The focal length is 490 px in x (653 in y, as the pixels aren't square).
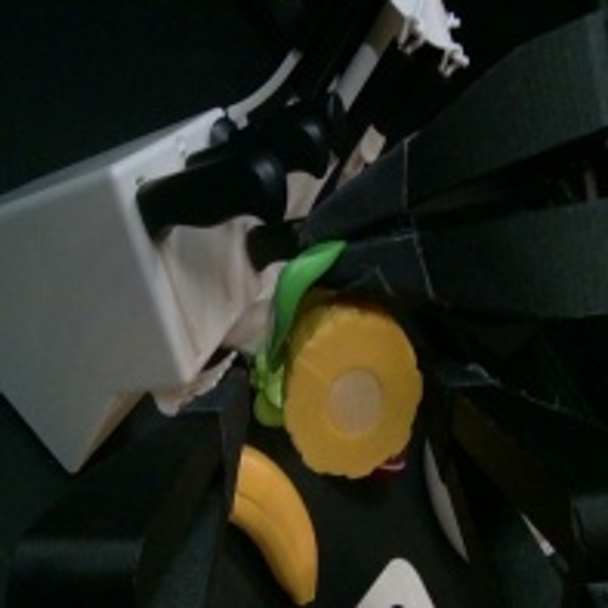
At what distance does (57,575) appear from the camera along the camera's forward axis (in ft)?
0.231

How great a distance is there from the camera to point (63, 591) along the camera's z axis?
0.070m

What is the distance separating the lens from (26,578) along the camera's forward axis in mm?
71

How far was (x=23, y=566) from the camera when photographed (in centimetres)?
7.1

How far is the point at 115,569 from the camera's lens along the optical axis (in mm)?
70

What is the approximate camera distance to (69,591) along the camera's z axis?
70mm

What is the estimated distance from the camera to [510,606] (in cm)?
10.0
